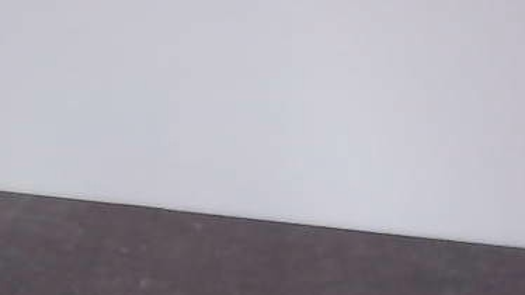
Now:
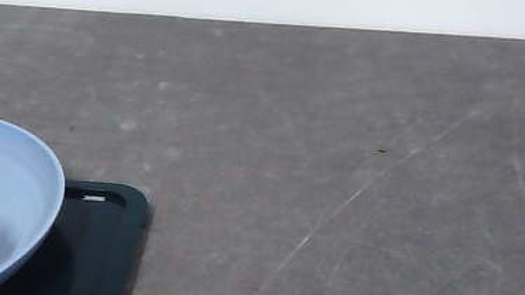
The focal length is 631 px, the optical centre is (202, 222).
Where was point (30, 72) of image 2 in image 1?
[19, 266]
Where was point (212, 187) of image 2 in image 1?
out of view
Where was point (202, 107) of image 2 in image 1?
out of view
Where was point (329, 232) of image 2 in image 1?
out of view
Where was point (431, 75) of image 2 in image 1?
[394, 279]
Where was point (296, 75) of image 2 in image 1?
[269, 275]
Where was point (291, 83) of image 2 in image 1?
[264, 284]
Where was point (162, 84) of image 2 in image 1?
[143, 282]
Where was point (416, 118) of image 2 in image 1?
out of view
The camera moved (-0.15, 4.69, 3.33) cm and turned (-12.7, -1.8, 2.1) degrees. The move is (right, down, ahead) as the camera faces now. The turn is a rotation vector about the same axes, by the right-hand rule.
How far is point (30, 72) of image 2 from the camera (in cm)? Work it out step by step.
In image 1: (19, 266)
Lens distortion: small
Corrected for the turn = (19, 266) rotated by (12.7, 1.8, -2.1) degrees = (38, 132)
Shift in y = 132 - 72 = 60 px
Pixels from centre = 132 - 222 = -90 px
Depth = (focal length × move down - pixels from centre × move ahead) / shift = (631 × 4.69 - (-90) × 3.33) / 60 = (2959.39 - (-299.7)) / 60 = 3259.09 / 60 = 54.3 cm
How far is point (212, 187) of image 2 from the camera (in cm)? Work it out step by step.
In image 1: out of view, so can't triangulate
Depth by eye ≈ 40.8 cm
